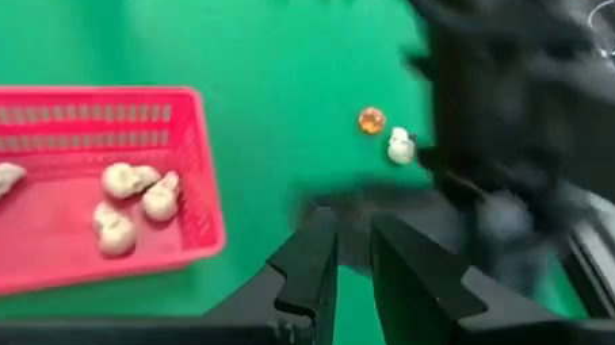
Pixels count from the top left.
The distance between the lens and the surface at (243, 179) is 33cm.
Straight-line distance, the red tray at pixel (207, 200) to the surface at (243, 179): 8cm.
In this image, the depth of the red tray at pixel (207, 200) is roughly 26cm.
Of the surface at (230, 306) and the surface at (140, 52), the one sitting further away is the surface at (140, 52).
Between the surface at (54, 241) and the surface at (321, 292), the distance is 25cm.
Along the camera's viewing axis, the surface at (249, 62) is 39cm out.
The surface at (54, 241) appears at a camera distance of 27cm.
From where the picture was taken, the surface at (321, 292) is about 7cm away.
